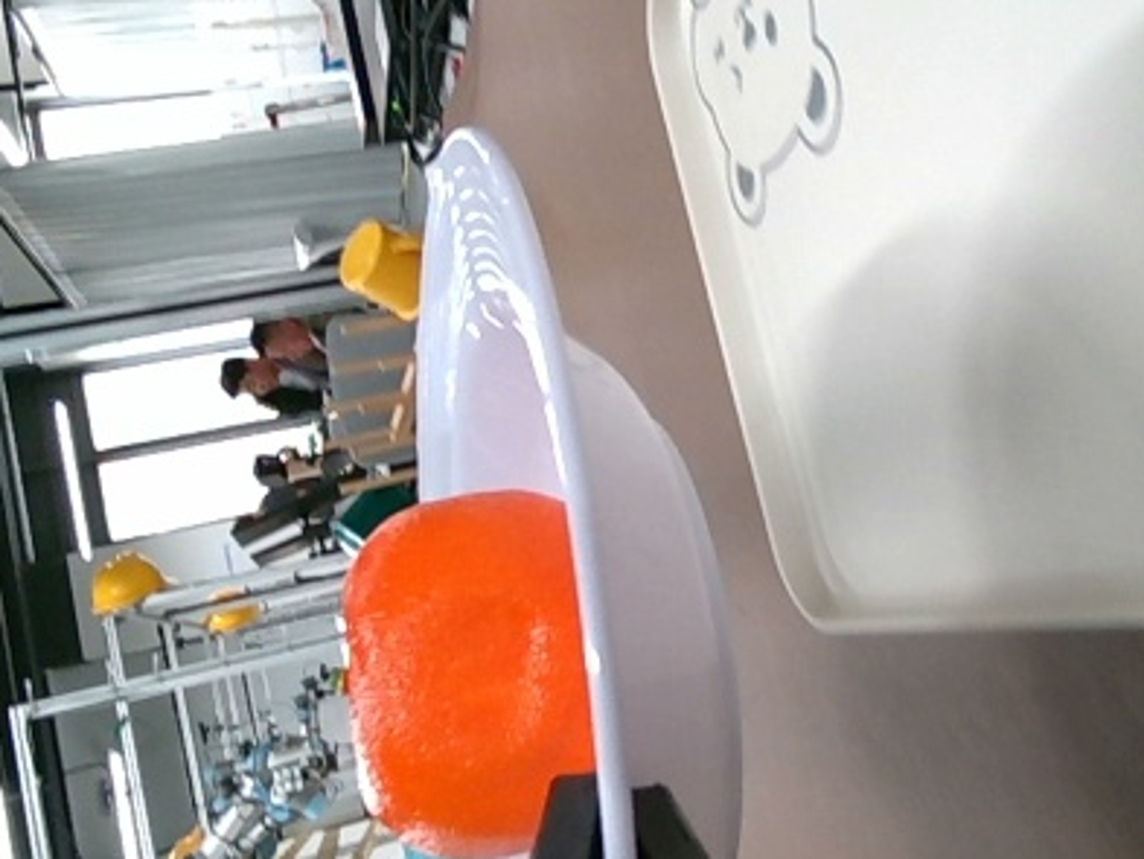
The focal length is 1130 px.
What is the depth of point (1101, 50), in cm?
23.9
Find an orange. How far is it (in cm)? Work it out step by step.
Position in the image: (467, 679)
Opposite edges: (446, 500), (485, 856)
Size in the image = sqrt((485 - 446)^2 + (856 - 500)^2) = 358 px
Actual size: about 6.5 cm
Depth = focal length * actual size / size in the image = 1130 * 6.5 / 358 = 20.5 cm
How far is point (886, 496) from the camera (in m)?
0.368
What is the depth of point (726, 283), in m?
0.451
